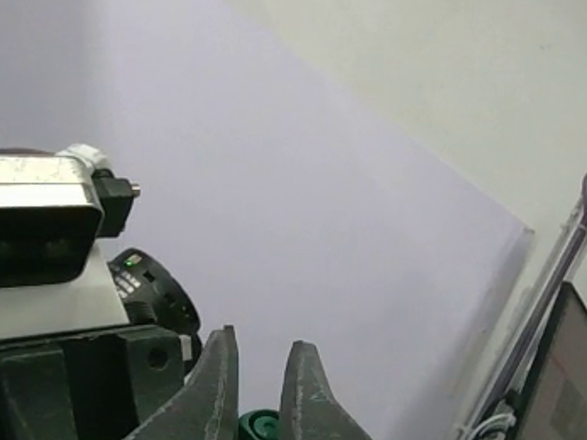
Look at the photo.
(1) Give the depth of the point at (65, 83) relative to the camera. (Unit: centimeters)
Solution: Roughly 79.4 centimeters from the viewpoint.
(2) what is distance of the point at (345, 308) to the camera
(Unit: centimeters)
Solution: Looks like 83.3 centimeters.
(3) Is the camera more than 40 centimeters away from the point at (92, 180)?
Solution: no
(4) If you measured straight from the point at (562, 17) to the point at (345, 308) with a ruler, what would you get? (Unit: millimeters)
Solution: I get 537 millimeters.
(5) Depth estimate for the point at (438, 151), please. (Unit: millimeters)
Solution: It's 898 millimeters away.
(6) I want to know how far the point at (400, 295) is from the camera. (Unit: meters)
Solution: The point at (400, 295) sits about 0.853 meters away.
